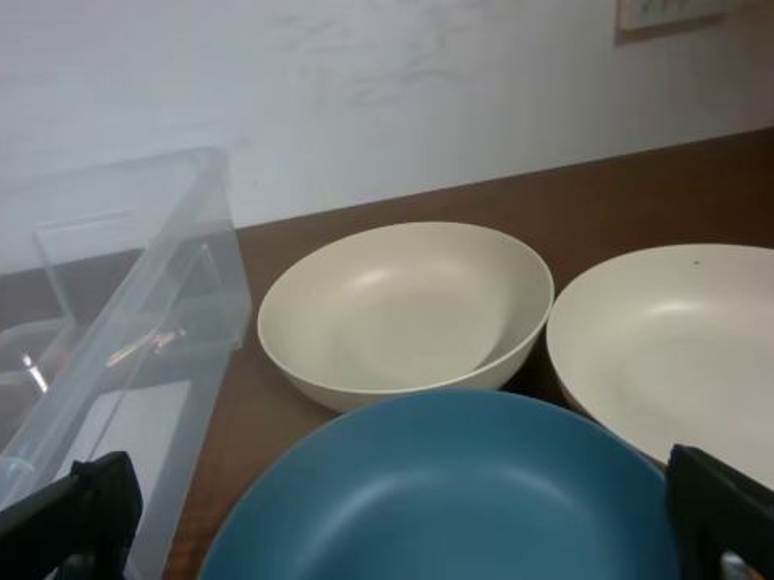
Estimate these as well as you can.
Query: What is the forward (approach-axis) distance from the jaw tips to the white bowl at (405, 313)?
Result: That'd be 30.5 cm.
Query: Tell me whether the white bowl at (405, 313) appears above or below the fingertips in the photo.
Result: The white bowl at (405, 313) appears above the fingertips in the photo.
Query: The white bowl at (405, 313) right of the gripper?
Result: yes
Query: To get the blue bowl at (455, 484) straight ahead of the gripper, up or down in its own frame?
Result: Move down.
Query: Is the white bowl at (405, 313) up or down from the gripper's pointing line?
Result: It's down in the gripper's frame.
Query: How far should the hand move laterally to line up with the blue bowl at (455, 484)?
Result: 3.4 cm right.
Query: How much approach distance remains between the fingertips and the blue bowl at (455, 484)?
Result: I'd say 13.5 cm.
